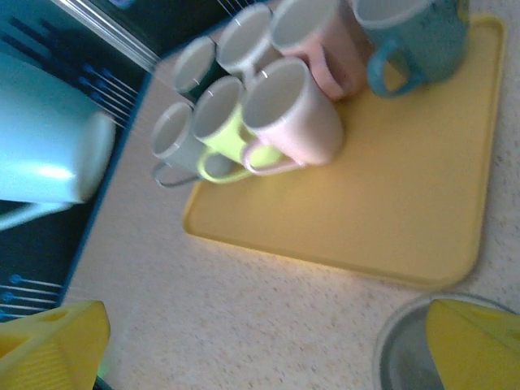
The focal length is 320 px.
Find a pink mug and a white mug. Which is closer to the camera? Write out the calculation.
Pink mug: at (289, 115), depth ≈ 28.3 cm
White mug: at (246, 50), depth ≈ 37.4 cm
Depths: 28.3 < 37.4
Closer to the camera: pink mug
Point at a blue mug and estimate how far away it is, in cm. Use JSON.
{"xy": [419, 36], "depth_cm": 25.1}
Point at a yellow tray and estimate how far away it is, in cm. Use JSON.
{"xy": [392, 211], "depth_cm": 29.3}
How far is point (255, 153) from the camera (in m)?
0.386
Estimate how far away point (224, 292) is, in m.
0.393
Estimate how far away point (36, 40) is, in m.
0.713
